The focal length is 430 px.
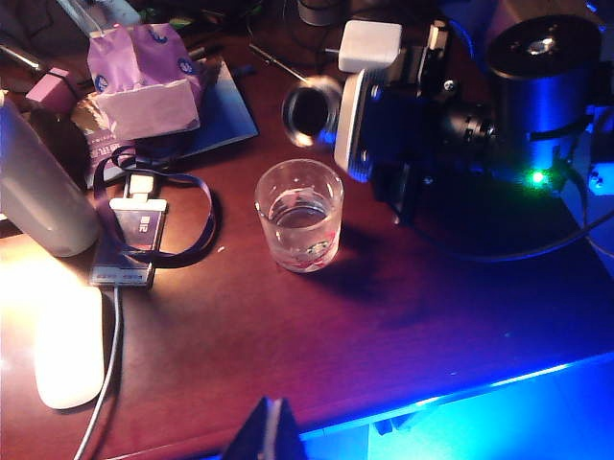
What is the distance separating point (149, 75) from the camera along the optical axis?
465 millimetres

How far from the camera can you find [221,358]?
0.403 meters

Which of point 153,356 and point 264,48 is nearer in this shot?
point 153,356

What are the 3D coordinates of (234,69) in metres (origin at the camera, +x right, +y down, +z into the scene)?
(-0.110, -0.221, 0.595)

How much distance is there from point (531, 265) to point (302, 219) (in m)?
0.237

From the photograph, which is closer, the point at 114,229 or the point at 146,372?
the point at 146,372

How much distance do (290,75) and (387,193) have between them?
11.83 inches

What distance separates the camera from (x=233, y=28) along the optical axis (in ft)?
2.098

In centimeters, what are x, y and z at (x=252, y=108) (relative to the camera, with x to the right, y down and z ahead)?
(-8.0, -15.8, 56.1)

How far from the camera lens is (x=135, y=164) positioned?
0.505 metres

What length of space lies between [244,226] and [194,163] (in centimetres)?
11.0

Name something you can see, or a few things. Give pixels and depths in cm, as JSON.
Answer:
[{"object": "lanyard", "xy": [135, 235], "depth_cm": 46.4}, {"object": "cup", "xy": [299, 216], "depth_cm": 44.5}, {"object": "white mouse", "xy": [67, 350], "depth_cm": 39.9}, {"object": "purple packet", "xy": [145, 80], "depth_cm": 46.0}]

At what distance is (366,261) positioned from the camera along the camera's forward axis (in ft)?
1.472

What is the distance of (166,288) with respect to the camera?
43.8 centimetres

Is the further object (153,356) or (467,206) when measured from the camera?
(467,206)

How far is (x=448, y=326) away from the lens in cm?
41.3

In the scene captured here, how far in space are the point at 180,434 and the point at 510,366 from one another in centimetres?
29.6

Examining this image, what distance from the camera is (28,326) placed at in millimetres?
421
